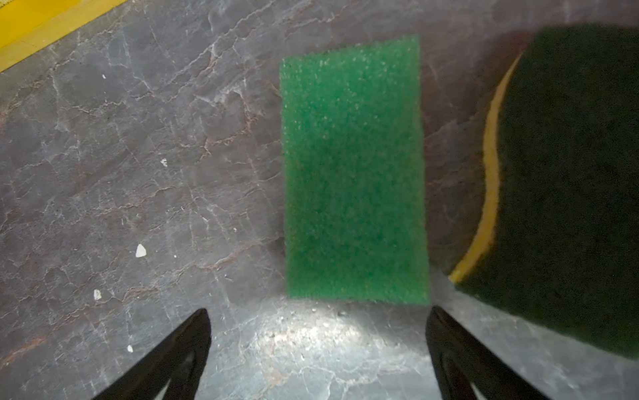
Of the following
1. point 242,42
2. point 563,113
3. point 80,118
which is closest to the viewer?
point 563,113

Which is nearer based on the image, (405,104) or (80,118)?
(405,104)

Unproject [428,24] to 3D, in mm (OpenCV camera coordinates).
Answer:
(61, -85, 119)

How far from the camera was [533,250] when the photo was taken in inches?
3.42

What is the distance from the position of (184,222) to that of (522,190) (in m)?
0.179

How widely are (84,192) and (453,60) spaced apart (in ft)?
0.834

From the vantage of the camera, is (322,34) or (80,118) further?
(80,118)

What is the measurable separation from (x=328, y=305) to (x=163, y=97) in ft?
0.543

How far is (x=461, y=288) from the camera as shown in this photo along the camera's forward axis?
0.097 metres

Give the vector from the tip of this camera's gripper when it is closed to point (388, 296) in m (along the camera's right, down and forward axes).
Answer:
(0.034, -0.007, 0.008)

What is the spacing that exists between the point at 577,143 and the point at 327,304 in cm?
12.7

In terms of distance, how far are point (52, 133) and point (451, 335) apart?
0.282 m

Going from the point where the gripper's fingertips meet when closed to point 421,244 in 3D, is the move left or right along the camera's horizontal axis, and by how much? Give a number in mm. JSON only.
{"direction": "right", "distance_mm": 49}

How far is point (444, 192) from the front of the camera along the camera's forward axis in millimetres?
115

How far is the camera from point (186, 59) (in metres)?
0.149

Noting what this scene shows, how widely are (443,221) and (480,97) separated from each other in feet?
0.202

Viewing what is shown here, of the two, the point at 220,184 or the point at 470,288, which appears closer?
the point at 470,288

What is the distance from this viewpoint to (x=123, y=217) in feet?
0.517

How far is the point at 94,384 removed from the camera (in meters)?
0.160

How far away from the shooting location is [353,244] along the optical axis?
0.344 ft

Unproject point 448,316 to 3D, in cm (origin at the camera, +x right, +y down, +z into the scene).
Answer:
(5.0, 4.3, 8.5)

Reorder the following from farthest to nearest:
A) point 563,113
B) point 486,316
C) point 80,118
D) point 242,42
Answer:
1. point 80,118
2. point 242,42
3. point 486,316
4. point 563,113

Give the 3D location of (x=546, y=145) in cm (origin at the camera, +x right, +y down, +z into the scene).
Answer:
(9.1, -1.8, 8.7)

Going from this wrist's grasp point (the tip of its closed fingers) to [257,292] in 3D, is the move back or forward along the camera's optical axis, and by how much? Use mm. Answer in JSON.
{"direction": "forward", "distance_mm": 42}

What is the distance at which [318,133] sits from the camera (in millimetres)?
109

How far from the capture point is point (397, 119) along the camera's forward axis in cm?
10.2

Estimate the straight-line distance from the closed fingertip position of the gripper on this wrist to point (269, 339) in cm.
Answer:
5.7
